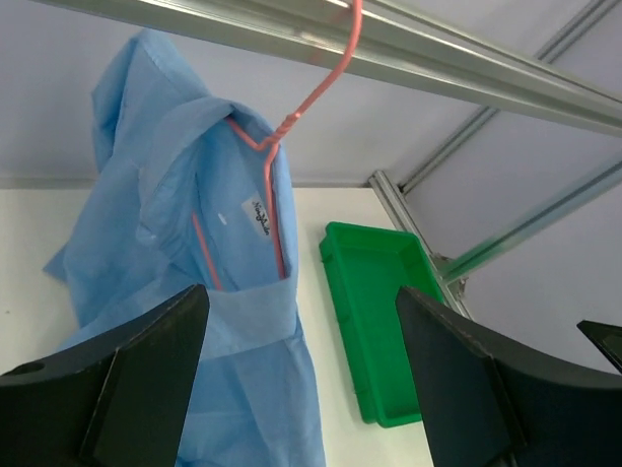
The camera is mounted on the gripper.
Q: Where along the depth axis is the surface at (105, 280), counting from the camera?
A: around 455 millimeters
Q: Where along the depth axis is the surface at (91, 262), counting from the camera?
A: around 436 millimeters
Q: Where along the depth axis is the surface at (525, 321), counting from the camera?
A: around 873 millimeters
Q: Where along the depth axis is the surface at (57, 170), counting from the camera?
A: around 594 millimeters
Q: Where along the depth axis is the surface at (553, 22), counting from the camera?
A: around 752 millimeters
Q: Where along the depth axis is the surface at (360, 159), counting from the camera?
A: around 921 millimeters
Q: What's the z-distance of the surface at (423, 193) from the camera?
A: around 1065 millimeters
Q: Tell me how far it is between the surface at (91, 262) and the surface at (525, 321).
A: around 858 millimeters
